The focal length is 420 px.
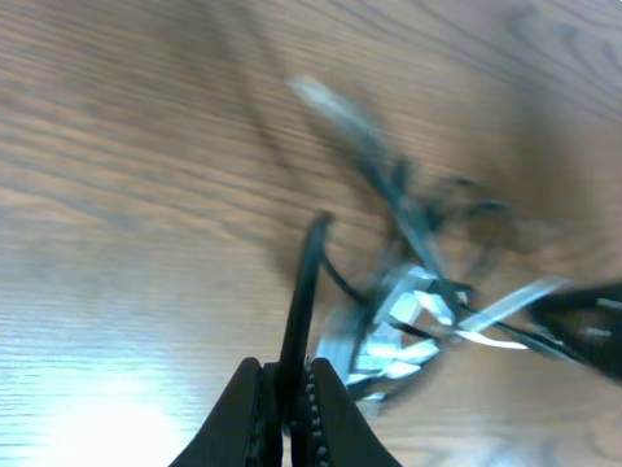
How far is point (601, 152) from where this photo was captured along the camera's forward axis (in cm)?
52.9

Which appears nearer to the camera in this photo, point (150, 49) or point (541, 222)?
point (150, 49)

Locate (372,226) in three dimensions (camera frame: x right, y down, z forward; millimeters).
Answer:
(53, -6, 371)

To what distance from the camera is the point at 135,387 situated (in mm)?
279

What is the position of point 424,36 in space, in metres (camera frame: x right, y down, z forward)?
(0.107, -0.187, 0.406)

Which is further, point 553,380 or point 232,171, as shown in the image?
point 553,380

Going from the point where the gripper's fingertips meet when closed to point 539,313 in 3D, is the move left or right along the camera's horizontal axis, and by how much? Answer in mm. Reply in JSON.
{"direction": "right", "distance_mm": 171}

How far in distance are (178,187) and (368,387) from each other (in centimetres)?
22.9

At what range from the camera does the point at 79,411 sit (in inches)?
10.33

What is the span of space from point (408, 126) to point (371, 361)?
0.702ft

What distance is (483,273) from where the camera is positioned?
0.43m

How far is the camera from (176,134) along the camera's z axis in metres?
0.30

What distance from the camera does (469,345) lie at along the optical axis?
0.42 metres

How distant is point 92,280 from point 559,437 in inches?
19.94

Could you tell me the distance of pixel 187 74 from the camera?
0.30 m

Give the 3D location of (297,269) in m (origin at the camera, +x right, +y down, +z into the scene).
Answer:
(-0.011, 0.028, 0.337)

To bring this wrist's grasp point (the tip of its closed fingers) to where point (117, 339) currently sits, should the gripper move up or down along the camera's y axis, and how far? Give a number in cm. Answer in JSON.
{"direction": "down", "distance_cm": 3.7}

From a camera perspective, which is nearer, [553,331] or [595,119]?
[553,331]

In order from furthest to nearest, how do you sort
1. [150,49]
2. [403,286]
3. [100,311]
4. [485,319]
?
1. [485,319]
2. [403,286]
3. [150,49]
4. [100,311]

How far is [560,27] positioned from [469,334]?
370 mm

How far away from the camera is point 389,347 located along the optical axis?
37.5cm

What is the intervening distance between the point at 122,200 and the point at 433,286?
11.04 inches

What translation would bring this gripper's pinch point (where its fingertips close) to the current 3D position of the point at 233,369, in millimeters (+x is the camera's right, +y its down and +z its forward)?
(-51, 67, 216)

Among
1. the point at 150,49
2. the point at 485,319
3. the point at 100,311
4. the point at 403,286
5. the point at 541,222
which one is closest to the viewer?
the point at 100,311

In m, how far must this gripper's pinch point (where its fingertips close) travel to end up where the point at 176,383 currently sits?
0.23

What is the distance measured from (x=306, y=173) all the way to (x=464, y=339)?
228 mm

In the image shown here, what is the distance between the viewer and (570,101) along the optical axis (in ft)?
1.65
